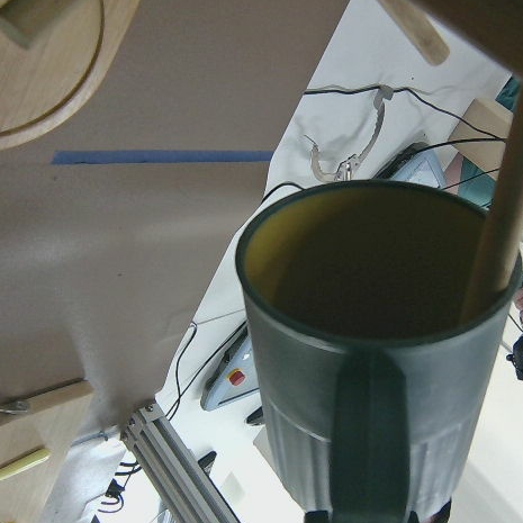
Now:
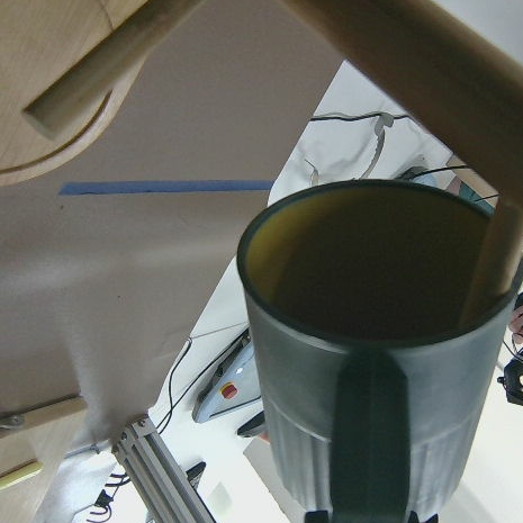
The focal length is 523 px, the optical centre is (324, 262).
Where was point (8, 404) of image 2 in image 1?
[11, 388]
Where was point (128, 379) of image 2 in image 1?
[133, 363]
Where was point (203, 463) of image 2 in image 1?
[213, 453]
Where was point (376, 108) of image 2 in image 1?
[374, 80]
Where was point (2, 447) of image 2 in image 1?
[8, 432]
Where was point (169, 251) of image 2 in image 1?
[168, 226]
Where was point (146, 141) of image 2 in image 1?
[139, 106]
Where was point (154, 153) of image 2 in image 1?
[148, 119]
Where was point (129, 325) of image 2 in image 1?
[132, 305]
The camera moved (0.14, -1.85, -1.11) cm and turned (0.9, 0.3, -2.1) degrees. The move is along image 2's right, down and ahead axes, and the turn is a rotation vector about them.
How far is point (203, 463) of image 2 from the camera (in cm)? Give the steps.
In image 1: (213, 453)
Lens distortion: small
Corrected for the turn = (213, 453) rotated by (-0.9, -0.3, 2.1) degrees = (202, 458)
Parallax in y = 458 - 463 = -5 px, too small to triangulate
Depth ≈ 141.7 cm
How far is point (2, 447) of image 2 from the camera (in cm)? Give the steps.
In image 1: (8, 432)
Lens distortion: small
Corrected for the turn = (8, 432) rotated by (-0.9, -0.3, 2.1) degrees = (-4, 430)
Parallax in y = 430 - 447 = -17 px
Pixels from centre = 430 - 262 = 168 px
Depth = (focal length · move down - pixels from centre · move ahead) / parallax = (523 · (-1.85) - 168 · (-1.11)) / (-17) = (-967.55 - (-186.48)) / (-17) = -781.07 / (-17) = 45.9 cm
